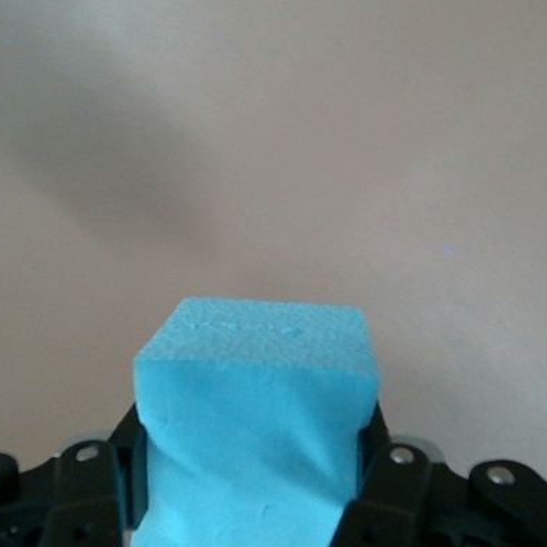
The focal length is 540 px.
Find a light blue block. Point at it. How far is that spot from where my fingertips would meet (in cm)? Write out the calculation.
Where the fingertips would meet: pixel (260, 424), depth ≈ 16.4 cm
Light blue block: pixel (256, 391), depth ≈ 12.2 cm
Ahead = object depth - fingertip depth = 12.2 - 16.4 = -4.2 cm
Right of the fingertips ≈ 0.2 cm
Down from the fingertips ≈ -2.3 cm
Total distance = √(ahead² + right² + down²) = √((-4.2)² + 0.2² + (-2.3)²) = 4.8 cm
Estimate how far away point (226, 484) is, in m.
0.124
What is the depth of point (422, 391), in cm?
37.7
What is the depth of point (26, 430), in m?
0.364
